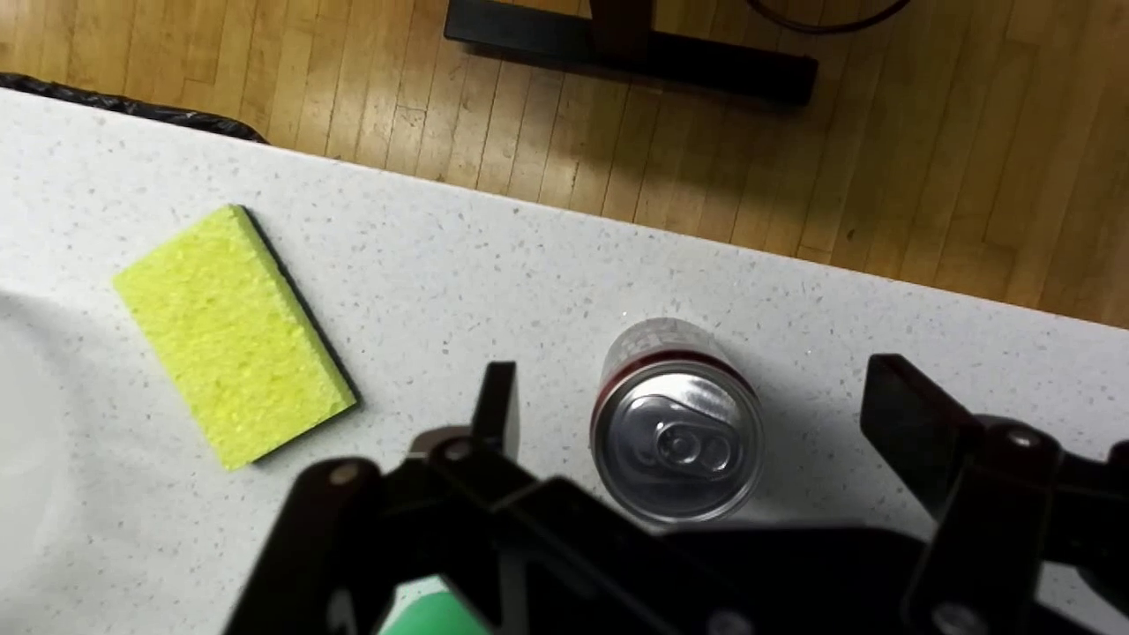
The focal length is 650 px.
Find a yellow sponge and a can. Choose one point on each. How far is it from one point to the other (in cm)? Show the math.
Yellow sponge: pixel (205, 292), depth ≈ 30.5 cm
Can: pixel (676, 437), depth ≈ 19.9 cm
Difference in the image plane ≈ 21.0 cm
Depth difference = 30.5 - 19.9 = 10.6 cm
Total distance = sqrt(difference in the image plane^2 + depth difference^2) = sqrt(21.0^2 + 10.6^2) = 23.5 cm
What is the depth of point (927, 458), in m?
0.13
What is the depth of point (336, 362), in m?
0.32
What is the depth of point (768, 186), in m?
1.11
